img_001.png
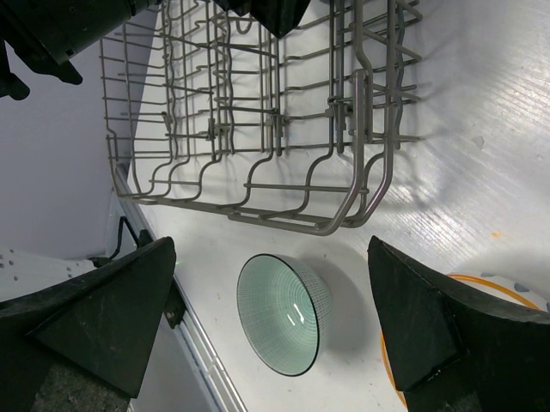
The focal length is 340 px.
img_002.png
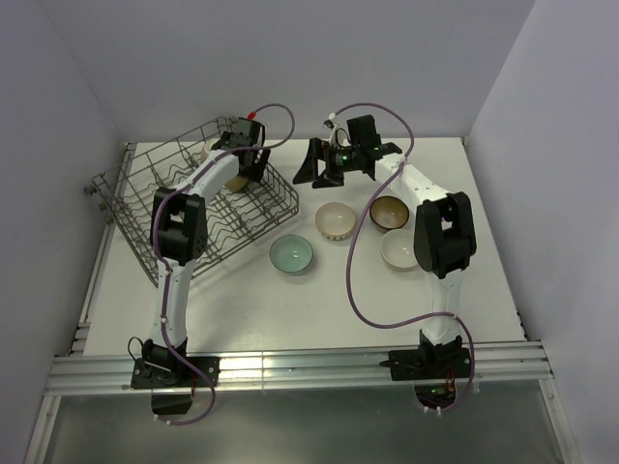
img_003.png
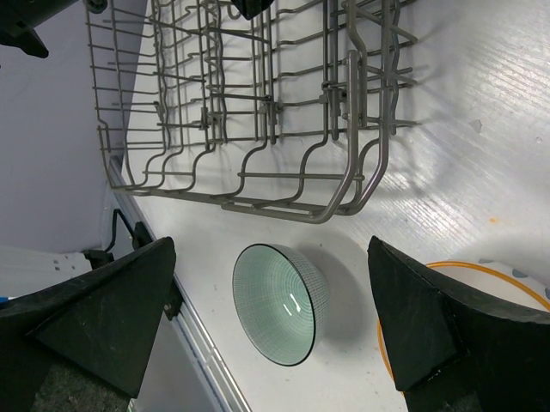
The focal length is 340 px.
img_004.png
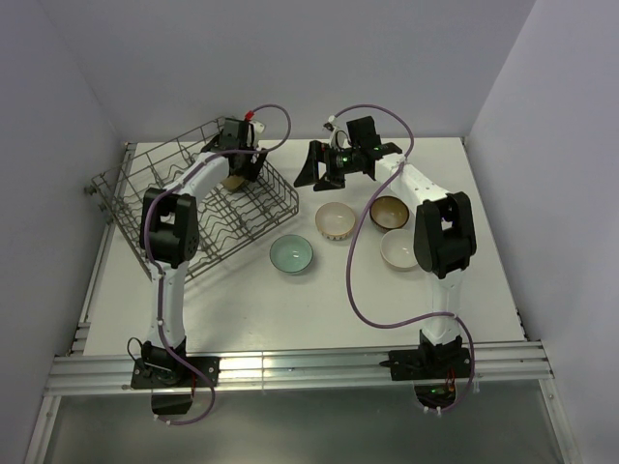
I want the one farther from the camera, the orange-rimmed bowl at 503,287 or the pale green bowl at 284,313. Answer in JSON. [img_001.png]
{"result": "pale green bowl"}

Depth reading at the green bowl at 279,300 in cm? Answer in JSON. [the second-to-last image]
{"result_cm": 35.5}

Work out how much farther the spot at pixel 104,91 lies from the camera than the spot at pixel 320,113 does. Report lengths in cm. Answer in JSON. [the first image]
{"result_cm": 28.1}

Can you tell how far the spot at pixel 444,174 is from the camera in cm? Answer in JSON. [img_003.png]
{"result_cm": 23.9}

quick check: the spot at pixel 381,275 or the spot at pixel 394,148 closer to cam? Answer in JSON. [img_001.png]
{"result": "spot at pixel 381,275"}

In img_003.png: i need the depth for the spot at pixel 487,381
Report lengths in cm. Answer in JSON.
{"result_cm": 6.3}

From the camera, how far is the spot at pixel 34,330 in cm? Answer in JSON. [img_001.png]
{"result_cm": 6.6}

